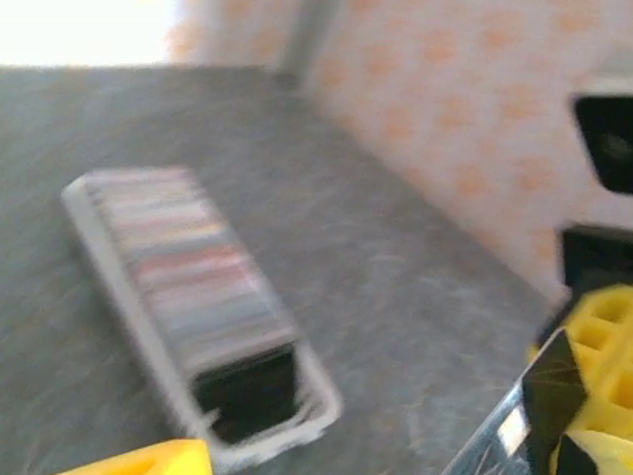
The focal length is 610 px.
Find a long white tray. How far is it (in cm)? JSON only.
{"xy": [278, 441], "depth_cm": 37.2}
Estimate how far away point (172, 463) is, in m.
0.081
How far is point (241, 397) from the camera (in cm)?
38.9
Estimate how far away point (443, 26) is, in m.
0.806
